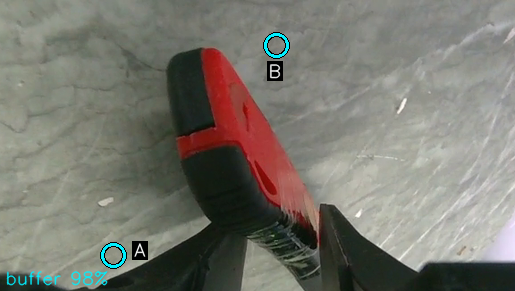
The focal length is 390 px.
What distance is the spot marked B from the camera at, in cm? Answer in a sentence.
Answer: The distance between the lens and the spot marked B is 12.5cm.
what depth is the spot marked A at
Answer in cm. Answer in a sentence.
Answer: In camera coordinates, the spot marked A has a depth of 14.1cm.
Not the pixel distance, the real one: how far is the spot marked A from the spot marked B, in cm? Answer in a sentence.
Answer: Measured in 3D, the distance from the spot marked A to the spot marked B is 9.3cm.
